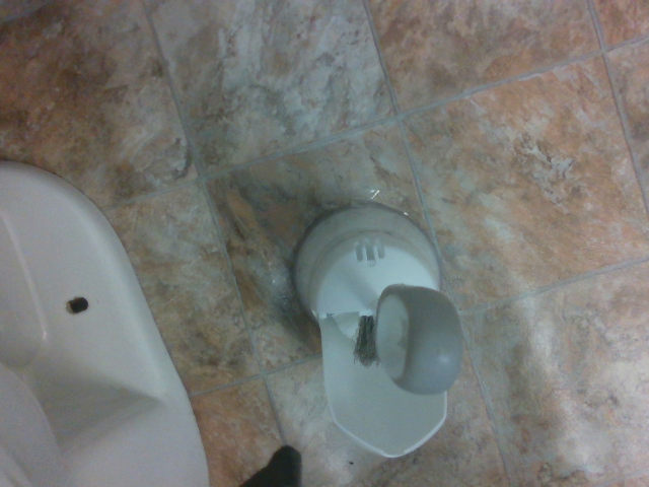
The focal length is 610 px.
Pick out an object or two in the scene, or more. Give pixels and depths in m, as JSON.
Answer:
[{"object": "small white brush holder", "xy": [368, 268], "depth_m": 0.414}]

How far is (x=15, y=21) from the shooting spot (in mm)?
590

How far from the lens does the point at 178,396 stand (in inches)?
23.60

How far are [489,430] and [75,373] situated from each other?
1.316 feet

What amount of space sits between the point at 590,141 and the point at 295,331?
334 millimetres

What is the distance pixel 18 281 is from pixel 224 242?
195mm

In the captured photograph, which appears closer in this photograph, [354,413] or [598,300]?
[354,413]

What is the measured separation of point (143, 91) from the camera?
0.592 m

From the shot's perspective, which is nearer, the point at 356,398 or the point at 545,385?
the point at 356,398

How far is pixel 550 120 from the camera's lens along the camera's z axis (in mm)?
585

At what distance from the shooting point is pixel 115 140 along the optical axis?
59.6cm

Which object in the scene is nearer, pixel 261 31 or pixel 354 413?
pixel 354 413

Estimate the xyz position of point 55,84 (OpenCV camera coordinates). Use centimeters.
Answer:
(-25.9, -14.7, 59.4)

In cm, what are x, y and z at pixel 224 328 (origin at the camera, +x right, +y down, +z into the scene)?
(-10.0, 8.8, 60.5)

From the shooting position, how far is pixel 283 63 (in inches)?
23.20

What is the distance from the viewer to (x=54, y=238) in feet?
1.916

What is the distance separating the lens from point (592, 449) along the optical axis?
60.1 cm

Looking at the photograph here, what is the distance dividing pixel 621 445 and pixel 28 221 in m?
0.605
